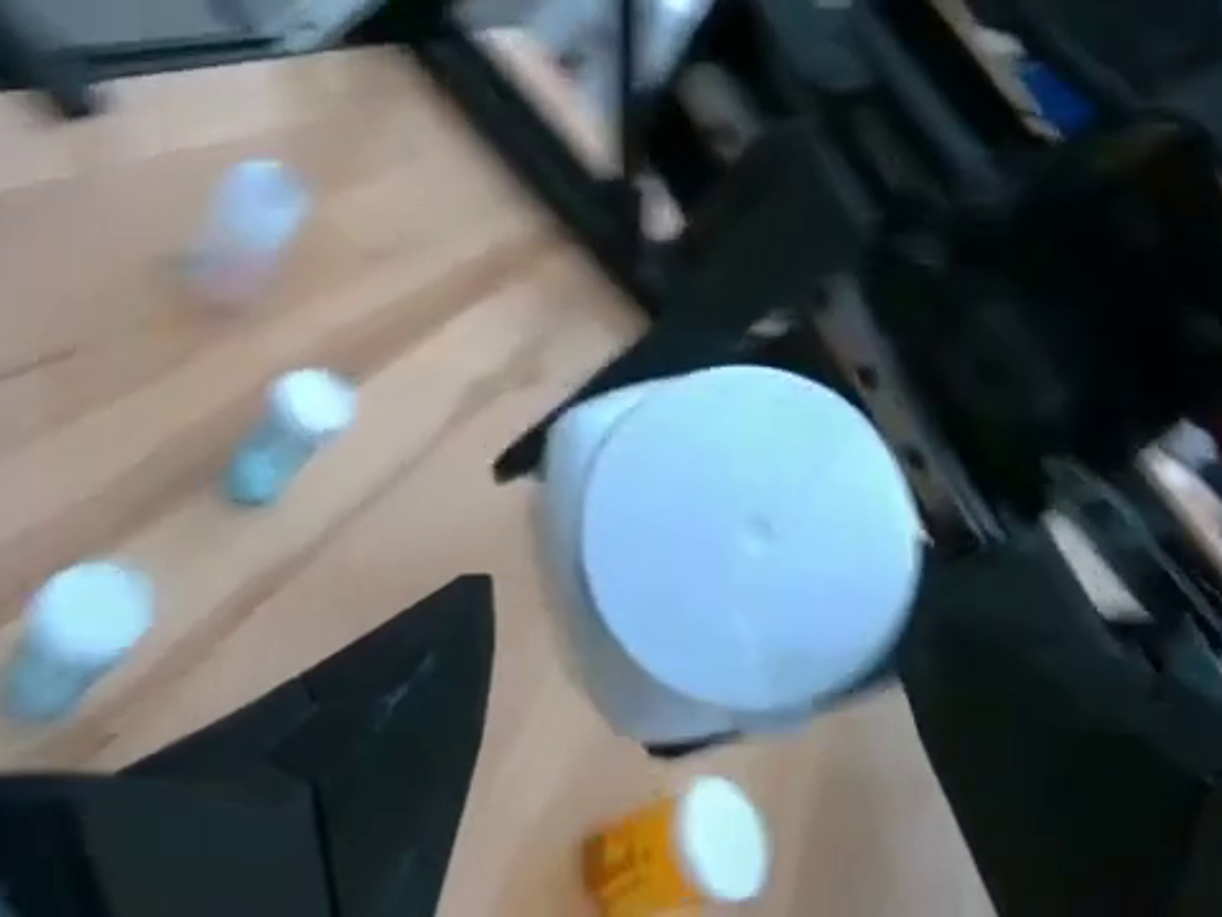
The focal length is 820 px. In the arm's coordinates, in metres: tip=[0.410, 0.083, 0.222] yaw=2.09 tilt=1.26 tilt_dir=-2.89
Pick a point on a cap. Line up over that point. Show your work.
Cap: pixel (724, 841)
Spot straight below the gripper: below the image
Gap right in the image ≈ 0.169 m
Gap up in the image ≈ 0.058 m
Image right, in the arm's axes = (cos(yaw), sin(yaw)) = (cos(2.09), sin(2.09)) = (-0.496, 0.868)
Image up, in the arm's axes = (-sin(yaw), cos(yaw)) = (-0.868, -0.496)
Move = gap right * image right + gap up * image up = 0.169 * (-0.496, 0.868) + 0.058 * (-0.868, -0.496) = (-0.134, 0.118) m
Goal = tip + move = (0.410, 0.083) + (-0.134, 0.118) = (0.276, 0.201) m
Distance to move = sqrt((-0.134)^2 + 0.118^2) = 0.179 m
Lined up before the move (within 0.02 m)? 0.179 >= 0.02, so no
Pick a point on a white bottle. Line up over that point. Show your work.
White bottle: pixel (90, 610)
Spot straight below the gripper: below the image
Gap right in the image ≈ -0.060 m
Gap up in the image ≈ 0.058 m
Image right, in the arm's axes = (cos(yaw), sin(yaw)) = (cos(2.09), sin(2.09)) = (-0.496, 0.868)
Image up, in the arm's axes = (-sin(yaw), cos(yaw)) = (-0.868, -0.496)
Move = gap right * image right + gap up * image up = -0.060 * (-0.496, 0.868) + 0.058 * (-0.868, -0.496) = (-0.021, -0.081) m
Goal = tip + move = (0.410, 0.083) + (-0.021, -0.081) = (0.389, 0.002) m
Distance to move = sqrt((-0.021)^2 + (-0.081)^2) = 0.084 m
Lined up before the move (within 0.02 m)? 0.084 >= 0.02, so no
